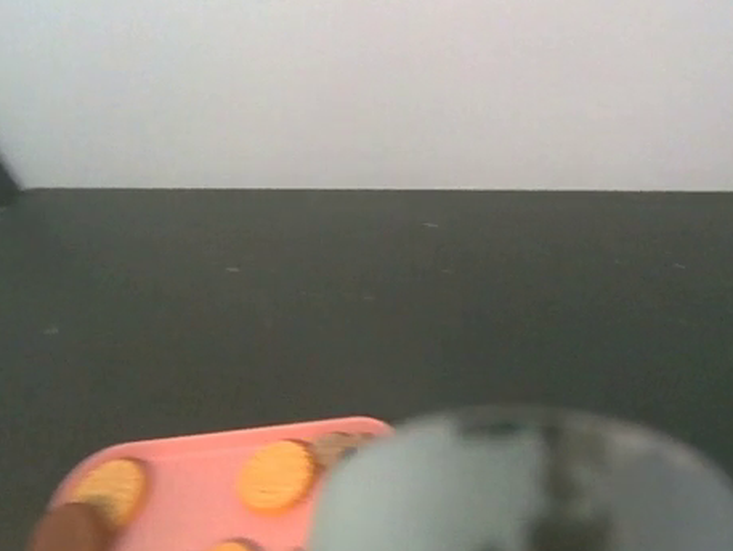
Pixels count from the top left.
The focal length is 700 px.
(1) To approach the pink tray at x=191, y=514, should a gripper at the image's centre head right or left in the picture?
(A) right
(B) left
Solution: (B)
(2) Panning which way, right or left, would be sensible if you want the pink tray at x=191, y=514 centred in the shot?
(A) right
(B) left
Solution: (B)
